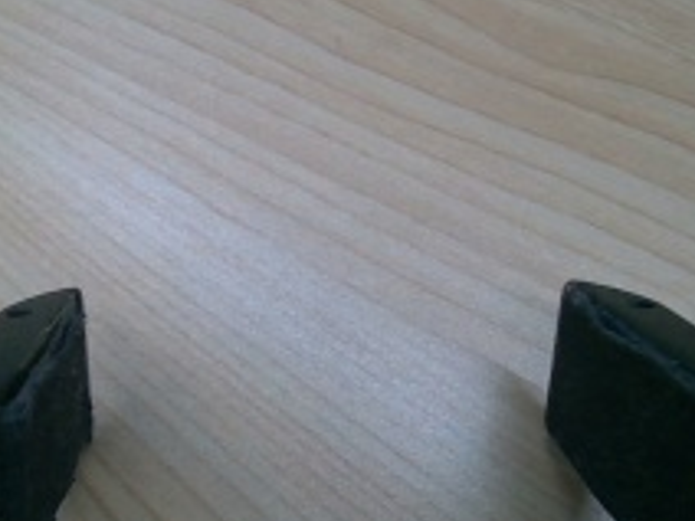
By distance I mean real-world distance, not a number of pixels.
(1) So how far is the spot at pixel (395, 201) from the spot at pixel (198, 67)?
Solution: 5.0cm.
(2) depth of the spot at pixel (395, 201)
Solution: 12.9cm.
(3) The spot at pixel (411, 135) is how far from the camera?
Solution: 13.8cm.
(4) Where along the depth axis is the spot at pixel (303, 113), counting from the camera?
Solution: 13.8cm.
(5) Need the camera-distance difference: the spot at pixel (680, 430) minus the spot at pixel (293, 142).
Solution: -6.1cm.
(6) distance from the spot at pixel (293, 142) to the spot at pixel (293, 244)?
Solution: 2.2cm.
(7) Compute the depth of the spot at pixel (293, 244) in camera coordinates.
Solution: 12.4cm.
